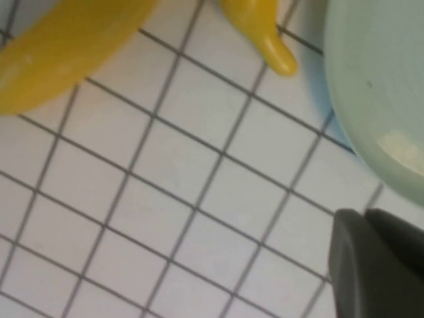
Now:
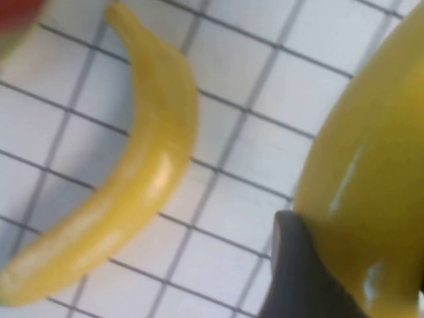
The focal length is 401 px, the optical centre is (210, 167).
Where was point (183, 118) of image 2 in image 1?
out of view
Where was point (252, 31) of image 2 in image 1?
out of view
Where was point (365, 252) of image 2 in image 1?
out of view
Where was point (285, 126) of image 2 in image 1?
out of view
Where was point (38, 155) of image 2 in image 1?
out of view
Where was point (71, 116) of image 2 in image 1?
out of view
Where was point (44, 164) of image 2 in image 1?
out of view
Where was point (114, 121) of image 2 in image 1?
out of view
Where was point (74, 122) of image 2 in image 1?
out of view
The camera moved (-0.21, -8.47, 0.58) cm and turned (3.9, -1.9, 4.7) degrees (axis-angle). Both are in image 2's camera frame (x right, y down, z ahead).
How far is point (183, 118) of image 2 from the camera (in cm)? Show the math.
In image 1: out of view, so can't triangulate
Depth by eye ≈ 20.6 cm
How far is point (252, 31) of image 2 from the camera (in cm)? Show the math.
In image 1: out of view, so can't triangulate
Depth by eye ≈ 22.7 cm
